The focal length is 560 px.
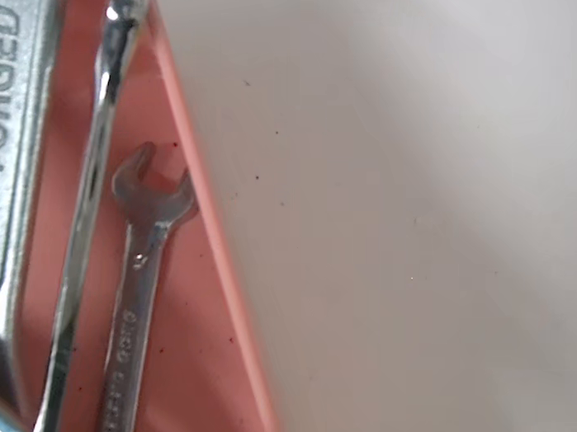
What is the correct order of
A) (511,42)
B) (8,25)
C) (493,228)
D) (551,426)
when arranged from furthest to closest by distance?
(511,42) > (493,228) > (551,426) > (8,25)

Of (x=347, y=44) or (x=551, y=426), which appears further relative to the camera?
(x=347, y=44)

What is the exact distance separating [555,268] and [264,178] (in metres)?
0.122

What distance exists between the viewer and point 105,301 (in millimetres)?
214

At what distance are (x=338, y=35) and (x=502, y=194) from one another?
96mm

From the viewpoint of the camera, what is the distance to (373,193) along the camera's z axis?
221 millimetres

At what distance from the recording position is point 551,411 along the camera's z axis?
194mm

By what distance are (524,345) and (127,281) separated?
15.0cm

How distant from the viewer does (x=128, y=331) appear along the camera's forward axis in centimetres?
21.0

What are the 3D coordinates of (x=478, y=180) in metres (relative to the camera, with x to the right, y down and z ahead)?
(0.080, -0.014, 0.222)

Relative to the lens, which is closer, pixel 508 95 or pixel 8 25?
pixel 8 25

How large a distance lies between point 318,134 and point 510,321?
0.104 metres

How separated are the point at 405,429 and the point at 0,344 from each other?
12.8 cm

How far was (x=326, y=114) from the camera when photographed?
0.232 m

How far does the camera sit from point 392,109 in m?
0.232

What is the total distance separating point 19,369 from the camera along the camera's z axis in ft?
0.521

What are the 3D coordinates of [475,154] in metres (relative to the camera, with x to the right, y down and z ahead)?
(0.080, -0.024, 0.225)

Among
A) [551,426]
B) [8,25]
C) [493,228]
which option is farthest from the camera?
[493,228]

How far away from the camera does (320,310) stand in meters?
0.209

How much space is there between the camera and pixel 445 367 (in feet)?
0.659

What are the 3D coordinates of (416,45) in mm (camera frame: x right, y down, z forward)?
(58, -70, 242)

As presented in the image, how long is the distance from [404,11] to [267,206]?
105mm

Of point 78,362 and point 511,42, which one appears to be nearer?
point 78,362
